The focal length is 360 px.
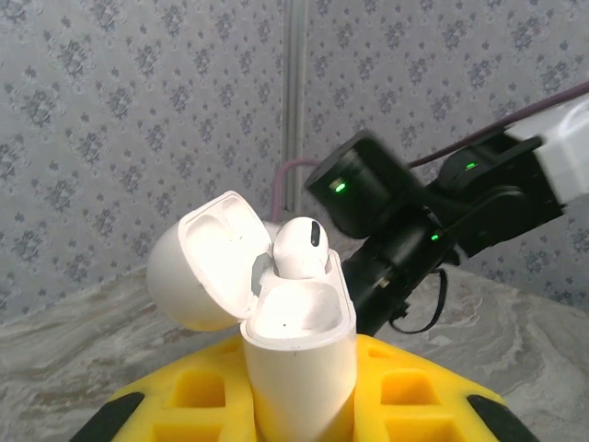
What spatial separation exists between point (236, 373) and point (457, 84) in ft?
2.448

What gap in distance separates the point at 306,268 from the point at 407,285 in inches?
8.58

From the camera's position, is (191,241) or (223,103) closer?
(191,241)

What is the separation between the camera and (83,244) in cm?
60.1

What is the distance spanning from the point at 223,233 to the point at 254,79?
805 millimetres

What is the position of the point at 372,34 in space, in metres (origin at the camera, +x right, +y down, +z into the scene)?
(0.153, -0.391, 0.750)

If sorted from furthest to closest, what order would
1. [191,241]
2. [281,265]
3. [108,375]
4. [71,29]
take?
[71,29]
[108,375]
[281,265]
[191,241]

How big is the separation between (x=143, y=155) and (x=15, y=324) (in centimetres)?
32.6

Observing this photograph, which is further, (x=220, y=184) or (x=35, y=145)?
(x=220, y=184)

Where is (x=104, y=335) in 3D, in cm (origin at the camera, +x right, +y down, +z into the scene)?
(-27.6, 16.2, 50.8)

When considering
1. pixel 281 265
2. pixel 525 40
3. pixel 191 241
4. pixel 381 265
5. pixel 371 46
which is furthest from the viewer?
pixel 371 46

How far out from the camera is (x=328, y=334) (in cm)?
6.1

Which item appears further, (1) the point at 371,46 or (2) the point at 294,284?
(1) the point at 371,46

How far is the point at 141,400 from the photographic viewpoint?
0.062 m

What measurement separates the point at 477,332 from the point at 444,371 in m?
0.548

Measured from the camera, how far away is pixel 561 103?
0.257m

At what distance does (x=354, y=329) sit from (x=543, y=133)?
24.7 cm

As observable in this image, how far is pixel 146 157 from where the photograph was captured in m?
0.653

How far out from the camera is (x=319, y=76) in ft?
2.802

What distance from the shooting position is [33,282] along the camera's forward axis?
0.555 m

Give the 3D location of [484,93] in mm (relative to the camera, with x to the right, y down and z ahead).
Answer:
(341, -235, 658)

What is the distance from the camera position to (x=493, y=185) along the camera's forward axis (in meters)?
0.248

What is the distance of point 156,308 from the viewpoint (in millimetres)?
569
